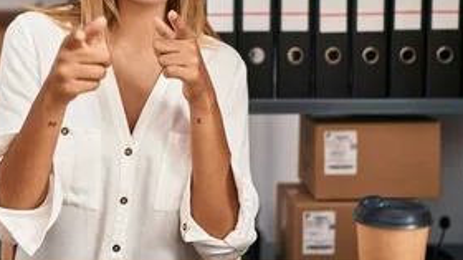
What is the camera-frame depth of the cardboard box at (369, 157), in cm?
201.2
